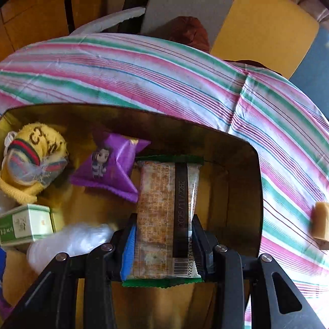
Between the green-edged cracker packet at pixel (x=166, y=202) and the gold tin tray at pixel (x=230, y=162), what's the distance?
72 millimeters
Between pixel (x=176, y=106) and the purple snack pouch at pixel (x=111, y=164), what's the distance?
117 millimeters
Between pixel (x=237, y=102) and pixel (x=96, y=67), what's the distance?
227 millimeters
